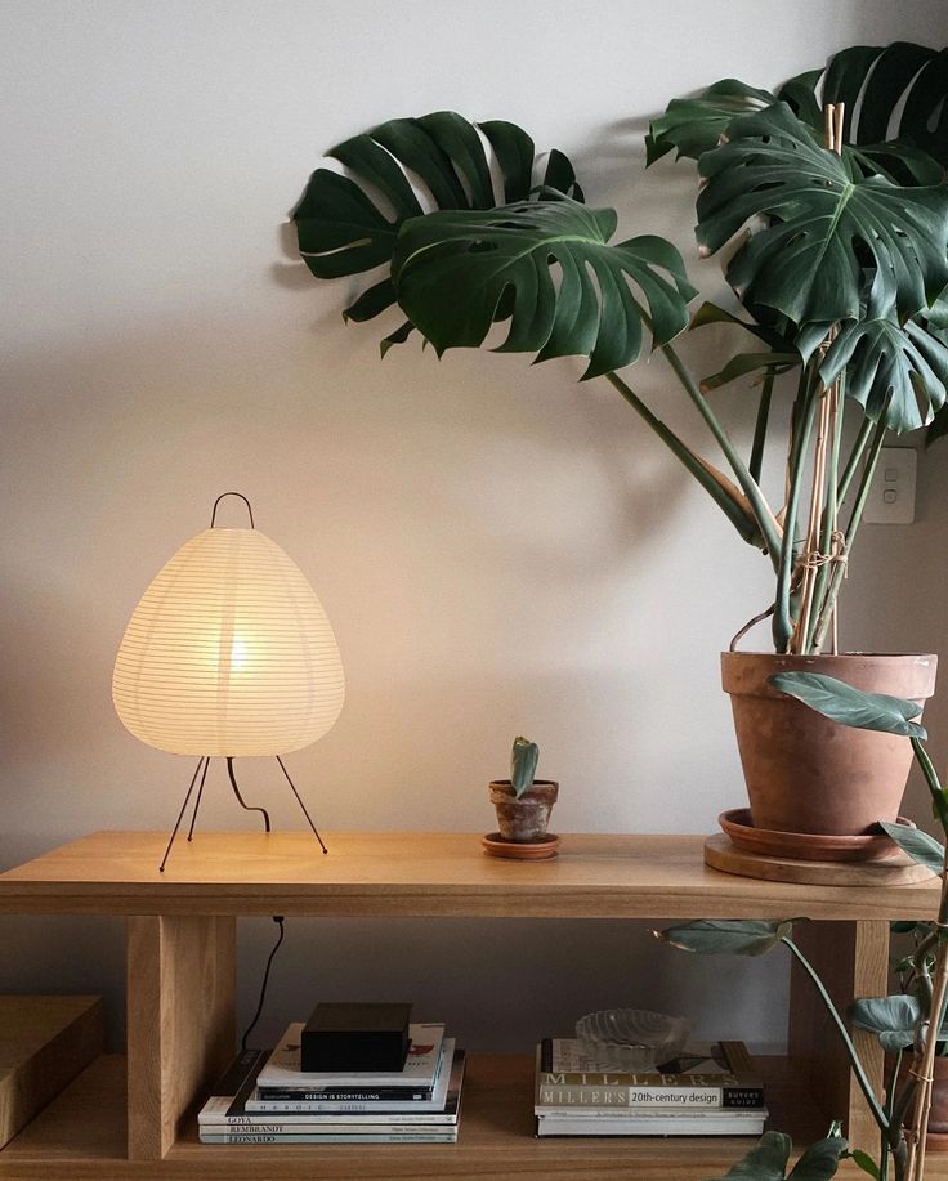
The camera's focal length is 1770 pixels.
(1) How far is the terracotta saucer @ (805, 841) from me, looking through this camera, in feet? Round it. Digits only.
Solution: 6
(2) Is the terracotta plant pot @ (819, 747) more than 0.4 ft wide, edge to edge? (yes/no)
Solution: yes
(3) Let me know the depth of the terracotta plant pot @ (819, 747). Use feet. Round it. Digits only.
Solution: 6
